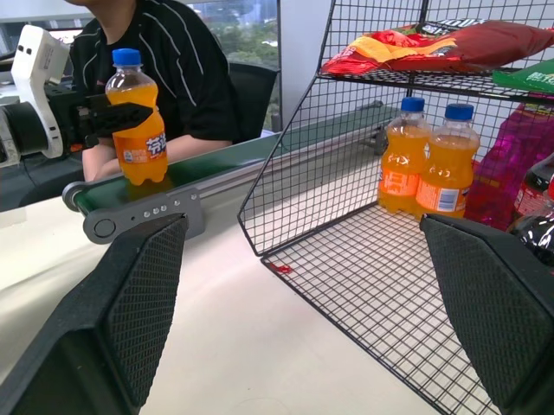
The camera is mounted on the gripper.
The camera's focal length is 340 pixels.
Looking at this photo, what's the depth of point column 265, row 302 in cm? Digits only.
34.5
What's the length of the vector from point column 163, row 155 to point column 485, row 220 in cm? Digits only.
42.2
Depth to point column 179, row 223, please. (Unit: cm) Digits only.
9.6
Please verify whether the lens is less than 20 centimeters from point column 256, row 344. Write 1 for yes and 0 for no.
0
How much distance separates the camera from point column 517, row 209 in cm? Digits only.
34.1
Depth to point column 376, row 36, please. (Unit: cm) Digits only.
32.4
